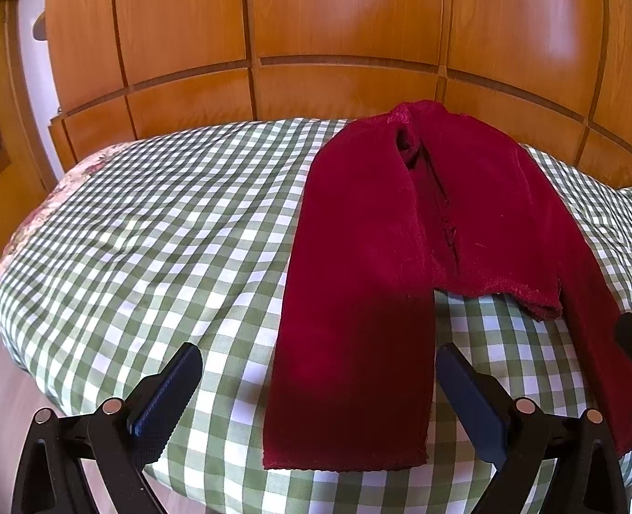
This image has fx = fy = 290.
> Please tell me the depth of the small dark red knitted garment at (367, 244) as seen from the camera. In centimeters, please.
24.9
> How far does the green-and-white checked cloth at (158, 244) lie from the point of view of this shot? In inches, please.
10.6
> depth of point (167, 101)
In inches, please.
21.8
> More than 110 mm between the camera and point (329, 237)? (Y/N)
Y
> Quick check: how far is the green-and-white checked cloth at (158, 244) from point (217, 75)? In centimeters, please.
45.4
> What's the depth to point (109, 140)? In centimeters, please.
62.9
